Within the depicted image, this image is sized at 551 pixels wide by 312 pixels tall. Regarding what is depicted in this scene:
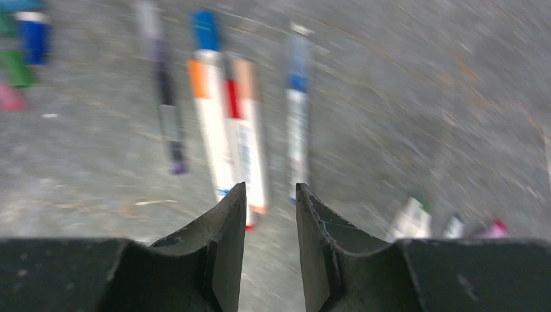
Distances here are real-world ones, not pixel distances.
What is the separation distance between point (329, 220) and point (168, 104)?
188 mm

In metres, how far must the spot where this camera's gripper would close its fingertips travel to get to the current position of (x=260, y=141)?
0.087

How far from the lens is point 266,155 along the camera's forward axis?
0.769 ft

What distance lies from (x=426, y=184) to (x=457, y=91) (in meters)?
0.077

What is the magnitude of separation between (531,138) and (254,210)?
0.227 metres

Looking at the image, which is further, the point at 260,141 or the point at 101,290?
the point at 260,141

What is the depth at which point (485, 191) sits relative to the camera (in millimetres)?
226

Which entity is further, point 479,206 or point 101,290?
point 479,206

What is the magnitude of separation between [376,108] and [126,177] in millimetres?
220

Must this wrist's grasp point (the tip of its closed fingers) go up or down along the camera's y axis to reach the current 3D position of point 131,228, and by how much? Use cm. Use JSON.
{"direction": "down", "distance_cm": 4.7}

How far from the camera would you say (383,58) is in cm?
22.0

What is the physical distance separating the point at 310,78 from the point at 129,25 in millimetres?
155

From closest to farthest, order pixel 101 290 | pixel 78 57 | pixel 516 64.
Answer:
1. pixel 101 290
2. pixel 516 64
3. pixel 78 57

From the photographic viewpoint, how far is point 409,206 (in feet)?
0.758

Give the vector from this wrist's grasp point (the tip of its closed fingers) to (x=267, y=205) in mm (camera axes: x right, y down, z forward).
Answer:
(-4, 24, 88)

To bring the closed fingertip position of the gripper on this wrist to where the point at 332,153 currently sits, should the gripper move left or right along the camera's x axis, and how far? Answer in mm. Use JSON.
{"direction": "right", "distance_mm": 49}

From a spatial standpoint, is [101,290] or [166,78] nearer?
[101,290]

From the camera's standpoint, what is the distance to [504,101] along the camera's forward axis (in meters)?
0.217

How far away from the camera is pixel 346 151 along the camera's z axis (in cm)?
23.0

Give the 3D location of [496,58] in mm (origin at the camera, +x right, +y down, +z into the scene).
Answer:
(171, -76, 214)

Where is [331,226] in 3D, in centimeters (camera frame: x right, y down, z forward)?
(1.8, 2.2, 8.9)

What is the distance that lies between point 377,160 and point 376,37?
0.319 feet

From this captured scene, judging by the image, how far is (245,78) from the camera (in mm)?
219

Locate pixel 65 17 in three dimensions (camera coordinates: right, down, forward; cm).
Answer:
(-17.4, -11.7, 23.3)

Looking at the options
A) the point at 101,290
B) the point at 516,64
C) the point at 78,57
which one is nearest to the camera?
the point at 101,290

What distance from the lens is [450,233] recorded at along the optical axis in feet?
0.758

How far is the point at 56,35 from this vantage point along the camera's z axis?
235mm
